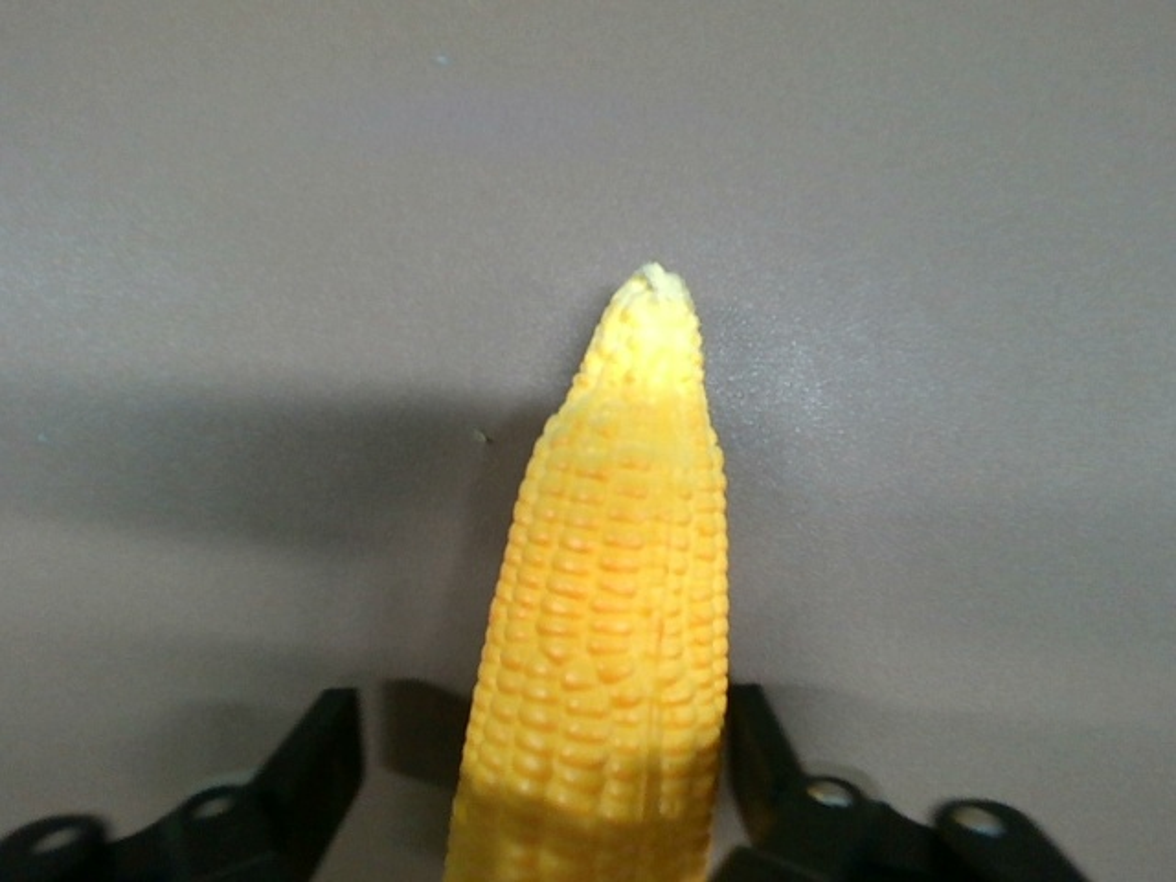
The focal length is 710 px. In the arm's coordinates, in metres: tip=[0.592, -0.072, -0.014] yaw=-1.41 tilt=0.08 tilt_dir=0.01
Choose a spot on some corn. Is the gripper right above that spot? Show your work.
Corn: at (616, 552)
Where the gripper would land: (545, 702)
Error right in the image ≈ 0.014 m
Error up in the image ≈ 0.043 m
Image right, in the arm's axes = (cos(yaw), sin(yaw)) = (cos(-1.41), sin(-1.41)) = (0.160, -0.987)
Image up, in the arm's axes = (-sin(yaw), cos(yaw)) = (0.987, 0.160)
Move = error right * image right + error up * image up = 0.014 * (0.160, -0.987) + 0.043 * (0.987, 0.160) = (0.045, -0.007) m
Goal = tip + move = (0.592, -0.072) + (0.045, -0.007) = (0.637, -0.079) m
Distance to move = sqrt(0.045^2 + (-0.007)^2) = 0.046 m
Lined up (within 0.02 m)? 0.046 >= 0.02, so no
